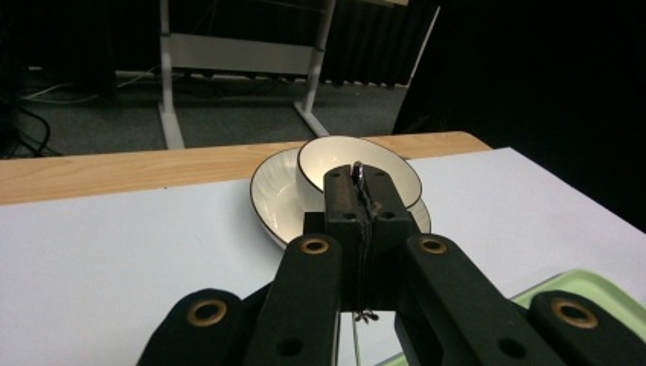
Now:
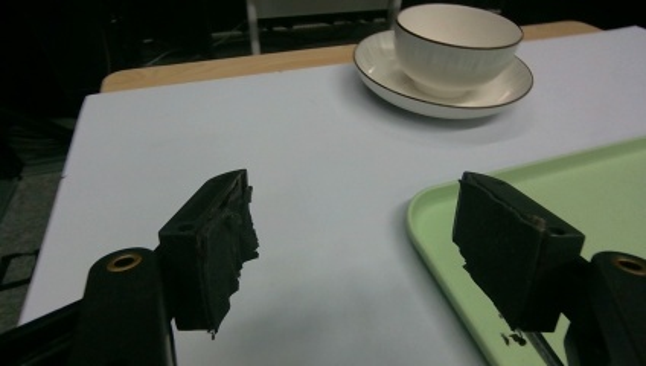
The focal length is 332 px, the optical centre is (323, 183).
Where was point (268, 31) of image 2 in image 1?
[186, 77]
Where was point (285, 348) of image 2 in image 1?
out of view
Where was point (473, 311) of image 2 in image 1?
out of view
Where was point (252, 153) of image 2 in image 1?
[97, 333]
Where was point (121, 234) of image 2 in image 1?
out of view
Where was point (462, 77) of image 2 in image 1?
hidden
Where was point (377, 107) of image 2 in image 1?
[273, 247]
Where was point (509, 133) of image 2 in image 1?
hidden
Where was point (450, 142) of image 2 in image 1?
hidden
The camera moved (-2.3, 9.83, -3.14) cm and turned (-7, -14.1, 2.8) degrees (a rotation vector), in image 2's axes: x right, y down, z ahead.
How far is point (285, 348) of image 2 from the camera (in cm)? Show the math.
In image 1: out of view, so can't triangulate
Estimated depth ~ 17.0 cm
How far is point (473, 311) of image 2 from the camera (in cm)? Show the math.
In image 1: out of view, so can't triangulate
Estimated depth ~ 18.1 cm
